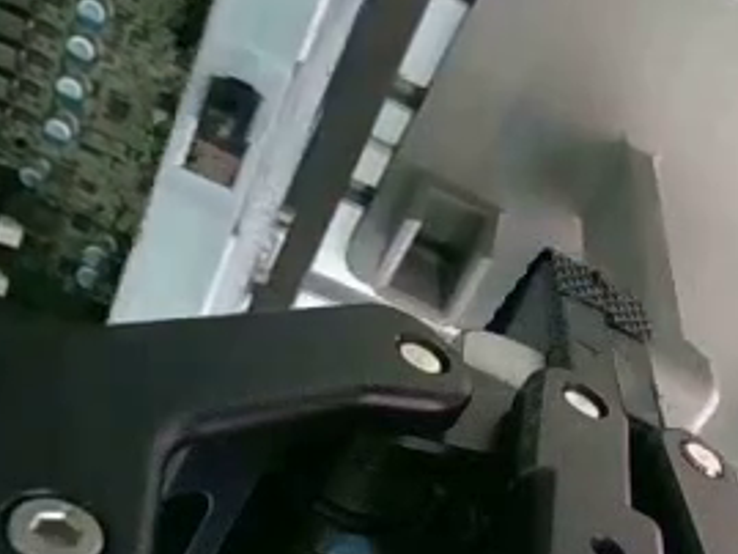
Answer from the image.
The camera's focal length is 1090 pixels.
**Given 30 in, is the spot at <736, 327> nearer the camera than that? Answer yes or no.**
Yes.

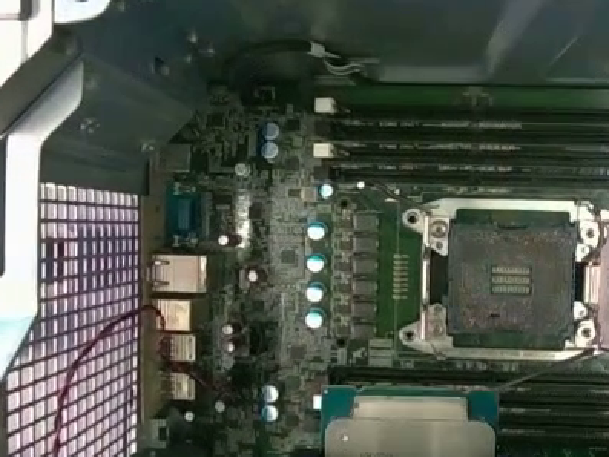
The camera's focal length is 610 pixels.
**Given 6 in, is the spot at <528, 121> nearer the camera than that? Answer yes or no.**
No.

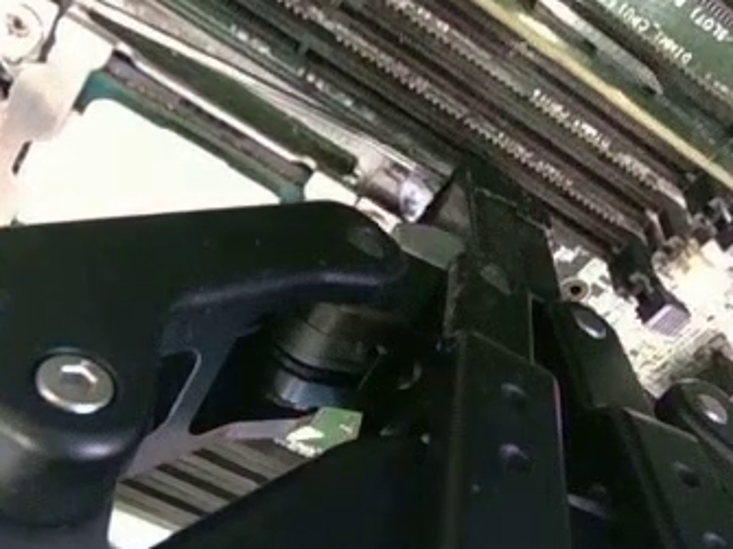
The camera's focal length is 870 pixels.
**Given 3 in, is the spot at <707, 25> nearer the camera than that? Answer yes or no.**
No.

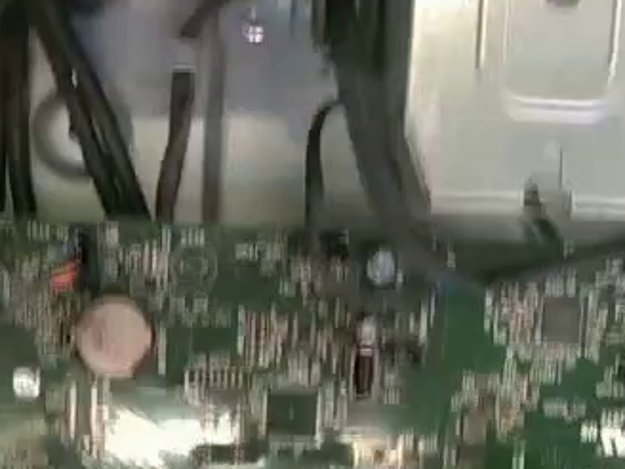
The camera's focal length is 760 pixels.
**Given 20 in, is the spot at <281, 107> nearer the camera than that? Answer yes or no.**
Yes.

